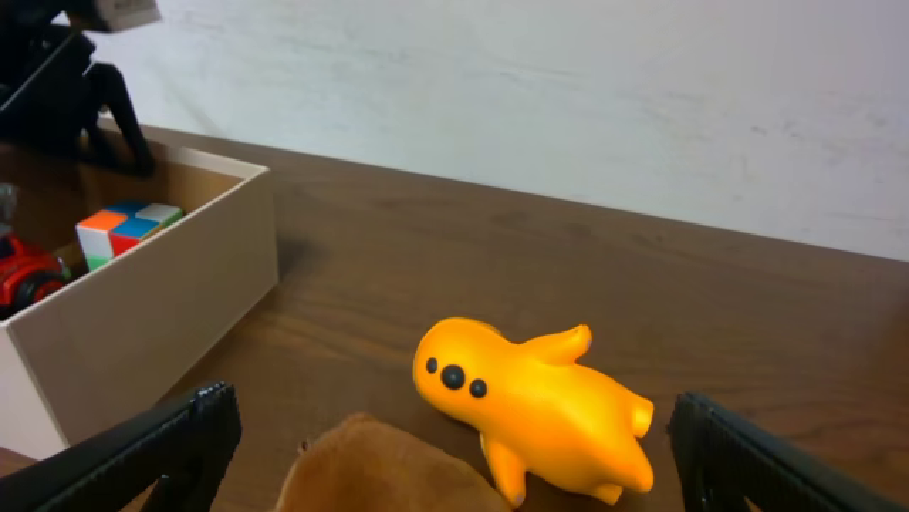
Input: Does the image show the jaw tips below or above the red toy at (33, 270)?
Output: below
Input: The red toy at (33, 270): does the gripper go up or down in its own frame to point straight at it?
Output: down
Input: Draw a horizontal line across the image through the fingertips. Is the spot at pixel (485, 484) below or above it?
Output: below
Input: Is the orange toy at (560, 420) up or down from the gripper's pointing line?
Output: down
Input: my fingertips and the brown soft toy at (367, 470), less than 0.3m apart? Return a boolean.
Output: true
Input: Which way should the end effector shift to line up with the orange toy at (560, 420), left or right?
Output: right
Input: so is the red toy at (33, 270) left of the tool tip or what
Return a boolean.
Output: true
